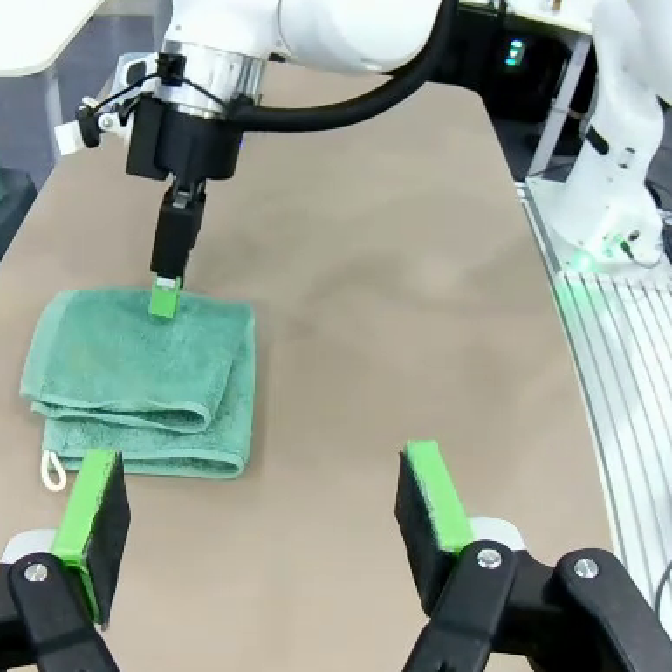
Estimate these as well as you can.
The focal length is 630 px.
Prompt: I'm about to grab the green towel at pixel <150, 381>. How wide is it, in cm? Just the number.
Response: 19.5

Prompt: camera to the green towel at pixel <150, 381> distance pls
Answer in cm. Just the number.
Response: 50.9

